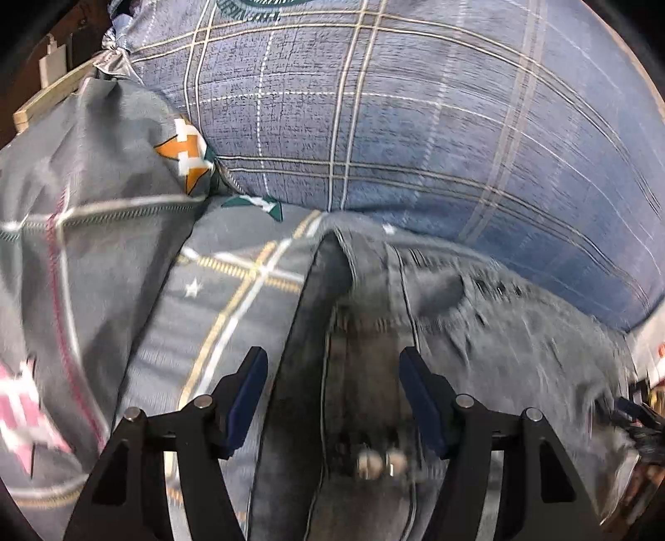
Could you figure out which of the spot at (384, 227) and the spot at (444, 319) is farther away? spot at (384, 227)
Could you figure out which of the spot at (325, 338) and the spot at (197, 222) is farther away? spot at (197, 222)
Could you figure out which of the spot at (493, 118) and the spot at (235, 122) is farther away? spot at (235, 122)
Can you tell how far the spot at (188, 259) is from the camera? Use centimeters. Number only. 21.2
